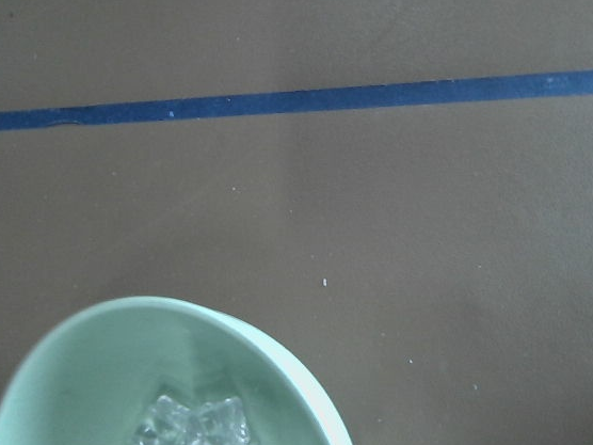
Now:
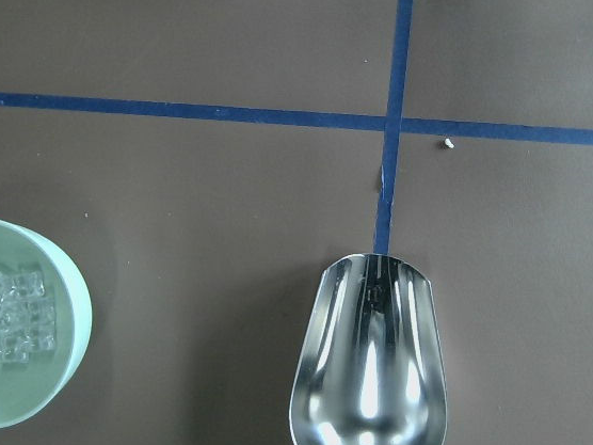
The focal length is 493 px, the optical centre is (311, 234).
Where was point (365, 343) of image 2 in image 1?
out of view
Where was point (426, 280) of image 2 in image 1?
out of view
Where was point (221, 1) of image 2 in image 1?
out of view
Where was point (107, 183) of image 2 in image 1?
[347, 229]
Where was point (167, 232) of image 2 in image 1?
[469, 305]
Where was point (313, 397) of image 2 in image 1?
out of view
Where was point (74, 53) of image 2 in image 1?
[275, 32]
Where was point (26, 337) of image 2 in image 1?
out of view
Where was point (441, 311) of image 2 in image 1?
out of view
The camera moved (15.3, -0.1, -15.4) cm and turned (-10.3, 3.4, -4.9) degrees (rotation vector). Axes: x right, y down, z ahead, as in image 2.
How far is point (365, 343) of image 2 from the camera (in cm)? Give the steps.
Same point in image 1: out of view, so can't triangulate
Depth by eye ≈ 31.7 cm
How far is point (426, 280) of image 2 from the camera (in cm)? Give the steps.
Same point in image 1: out of view, so can't triangulate
Depth by eye ≈ 32.8 cm
